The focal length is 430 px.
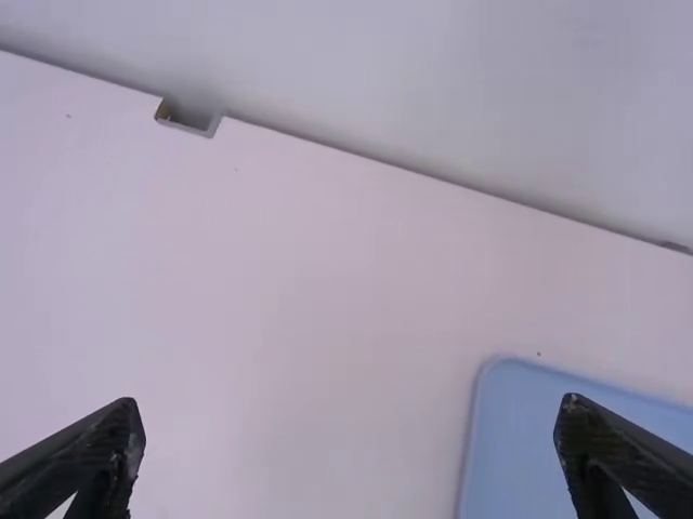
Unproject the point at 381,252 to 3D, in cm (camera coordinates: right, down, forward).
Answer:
(3.4, -1.2, 42.7)

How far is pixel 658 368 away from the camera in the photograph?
42.9 centimetres

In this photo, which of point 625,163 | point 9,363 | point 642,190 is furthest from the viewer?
point 642,190

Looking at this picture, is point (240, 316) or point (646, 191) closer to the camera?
point (240, 316)

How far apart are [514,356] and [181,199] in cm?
35.8

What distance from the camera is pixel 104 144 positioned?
422mm

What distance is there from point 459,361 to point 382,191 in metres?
0.19

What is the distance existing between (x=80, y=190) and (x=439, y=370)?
0.38 meters

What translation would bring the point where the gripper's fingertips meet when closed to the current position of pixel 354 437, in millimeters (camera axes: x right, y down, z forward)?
(5, 115, 271)

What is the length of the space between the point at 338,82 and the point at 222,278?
0.21 m

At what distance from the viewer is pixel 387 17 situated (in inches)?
13.01

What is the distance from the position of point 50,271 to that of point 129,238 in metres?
0.07

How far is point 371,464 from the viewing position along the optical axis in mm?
360

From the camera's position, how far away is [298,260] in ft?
1.35

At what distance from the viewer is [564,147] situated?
0.41 metres

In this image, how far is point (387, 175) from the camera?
45.8 centimetres

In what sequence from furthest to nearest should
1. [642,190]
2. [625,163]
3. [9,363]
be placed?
[642,190]
[625,163]
[9,363]

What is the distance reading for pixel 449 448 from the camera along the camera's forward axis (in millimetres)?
374

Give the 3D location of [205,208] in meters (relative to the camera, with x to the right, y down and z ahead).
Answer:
(-0.140, -0.055, 0.415)

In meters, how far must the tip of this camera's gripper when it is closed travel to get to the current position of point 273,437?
0.29

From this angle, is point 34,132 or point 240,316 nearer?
point 240,316

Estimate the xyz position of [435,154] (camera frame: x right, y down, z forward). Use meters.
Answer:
(0.095, -0.120, 0.461)

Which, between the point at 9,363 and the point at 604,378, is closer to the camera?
the point at 9,363

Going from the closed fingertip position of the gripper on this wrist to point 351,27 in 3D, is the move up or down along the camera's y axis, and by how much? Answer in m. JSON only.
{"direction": "up", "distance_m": 0.229}

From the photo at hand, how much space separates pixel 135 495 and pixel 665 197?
566 millimetres

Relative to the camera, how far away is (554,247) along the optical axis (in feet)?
1.51

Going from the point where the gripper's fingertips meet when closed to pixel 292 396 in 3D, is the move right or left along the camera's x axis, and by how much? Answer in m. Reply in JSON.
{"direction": "left", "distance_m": 0.049}
